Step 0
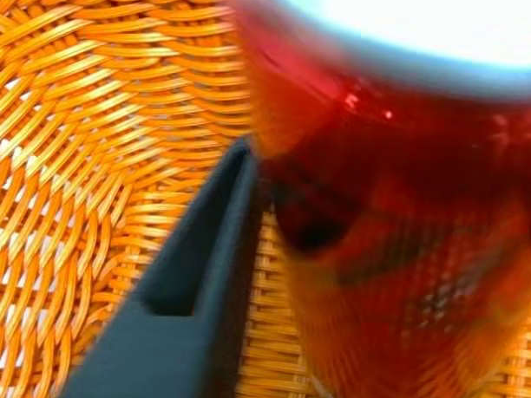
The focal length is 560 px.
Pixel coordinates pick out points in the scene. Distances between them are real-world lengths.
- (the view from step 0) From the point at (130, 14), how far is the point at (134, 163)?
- Straight line: 0.065 m.
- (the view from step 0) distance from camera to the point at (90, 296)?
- The camera is 0.220 m from the point at (90, 296).
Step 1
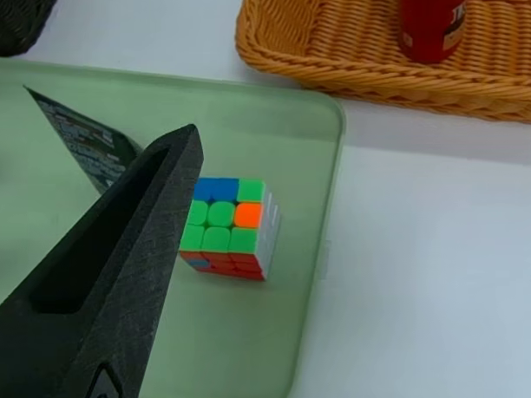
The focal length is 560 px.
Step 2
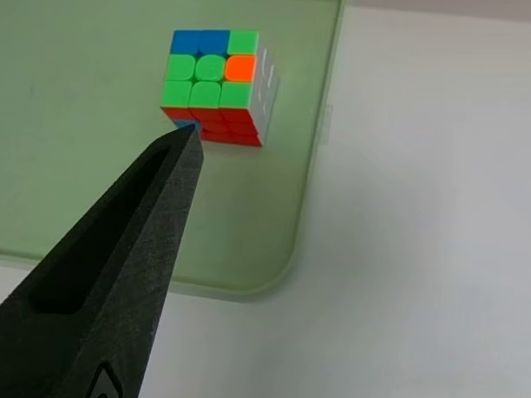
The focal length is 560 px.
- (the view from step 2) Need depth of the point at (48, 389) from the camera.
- It's roughly 0.070 m from the lens.
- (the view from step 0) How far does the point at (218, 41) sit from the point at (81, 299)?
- I get 0.105 m.
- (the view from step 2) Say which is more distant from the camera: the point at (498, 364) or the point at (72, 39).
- Probably the point at (72, 39).
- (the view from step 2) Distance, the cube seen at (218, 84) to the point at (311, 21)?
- It comes to 0.113 m.
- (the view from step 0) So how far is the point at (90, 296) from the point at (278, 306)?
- approx 0.068 m
